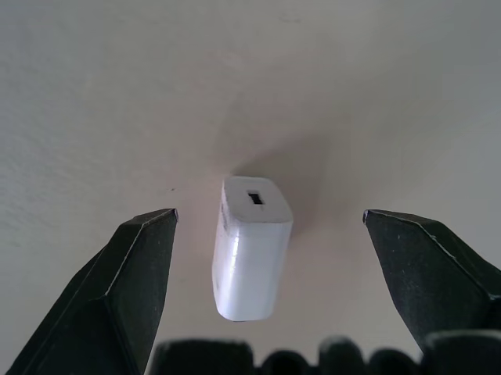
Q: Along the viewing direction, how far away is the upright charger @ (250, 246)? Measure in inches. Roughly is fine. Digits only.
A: 4
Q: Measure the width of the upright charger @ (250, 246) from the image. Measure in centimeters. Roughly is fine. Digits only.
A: 3
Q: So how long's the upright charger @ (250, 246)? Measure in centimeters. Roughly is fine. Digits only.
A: 6
